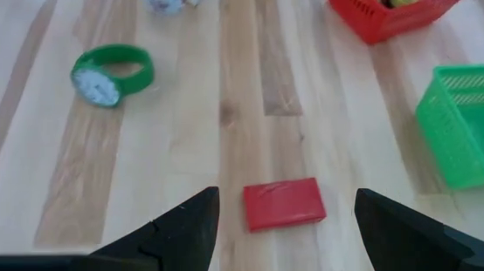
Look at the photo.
### If a divider is placed between the small red block at x=283, y=202 and the green wristwatch, on which side of it in the image does the small red block at x=283, y=202 end up, right or left?
right

### Suppose the small red block at x=283, y=202 got nudged directly away from the green wristwatch. Would it move to the right or left in the image?
right

